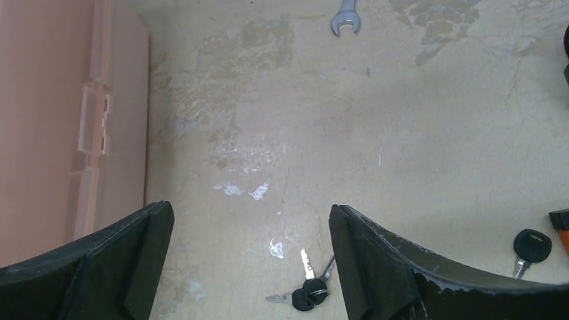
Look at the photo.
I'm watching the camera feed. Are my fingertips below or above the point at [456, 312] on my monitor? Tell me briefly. The fingertips appear above the point at [456, 312] in the 2D image.
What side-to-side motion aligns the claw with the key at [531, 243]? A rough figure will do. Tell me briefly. Estimate: 25 centimeters right.
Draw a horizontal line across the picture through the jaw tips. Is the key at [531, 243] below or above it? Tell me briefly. In the picture, the key at [531, 243] is below the jaw tips.
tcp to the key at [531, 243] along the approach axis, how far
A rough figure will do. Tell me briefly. 5 centimeters in the pointing direction.
